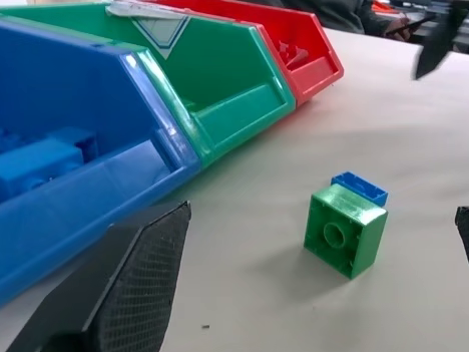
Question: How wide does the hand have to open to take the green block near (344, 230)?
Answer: 0.035 m

